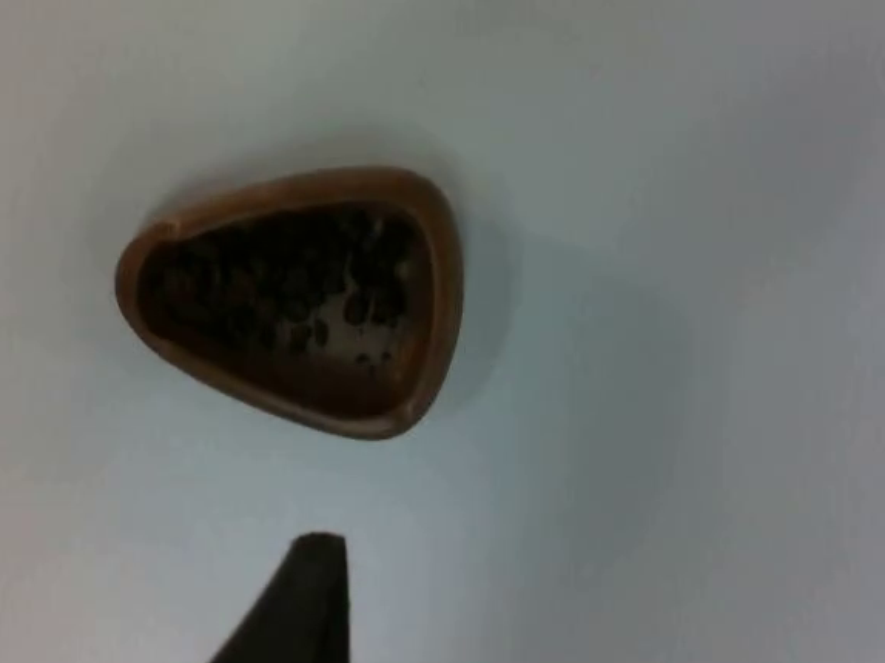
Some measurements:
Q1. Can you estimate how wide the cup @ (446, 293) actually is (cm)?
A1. 9.4 centimetres

